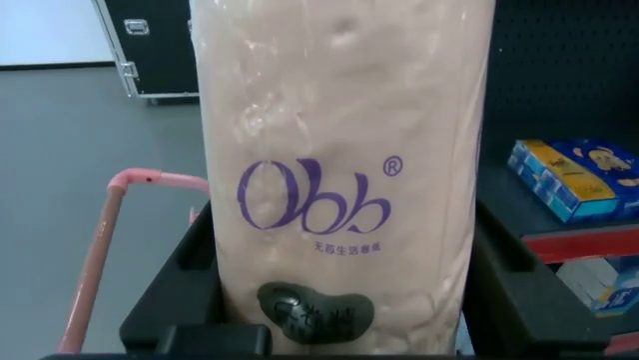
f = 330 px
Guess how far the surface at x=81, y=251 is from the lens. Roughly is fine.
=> About 155 cm from the camera.
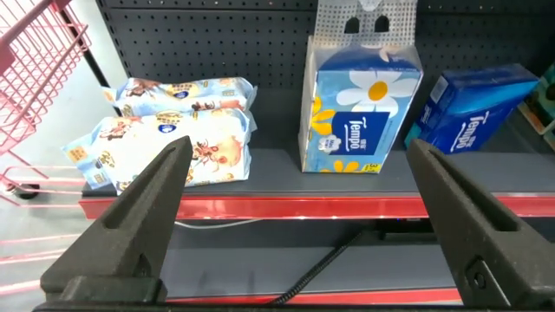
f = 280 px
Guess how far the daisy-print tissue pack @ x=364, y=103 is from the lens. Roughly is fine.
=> About 38 cm from the camera.
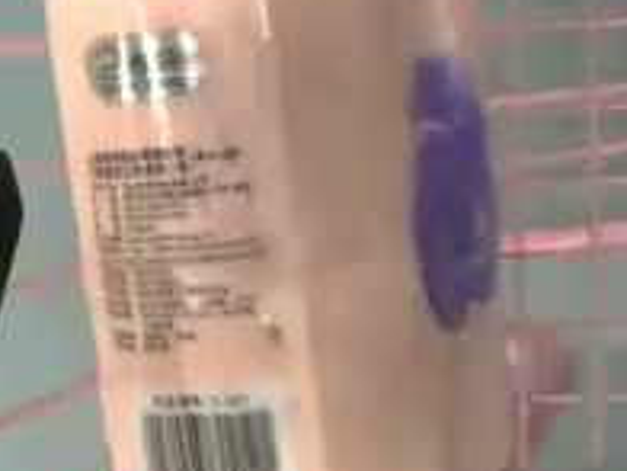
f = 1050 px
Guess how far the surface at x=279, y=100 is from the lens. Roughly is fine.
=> About 21 cm from the camera.
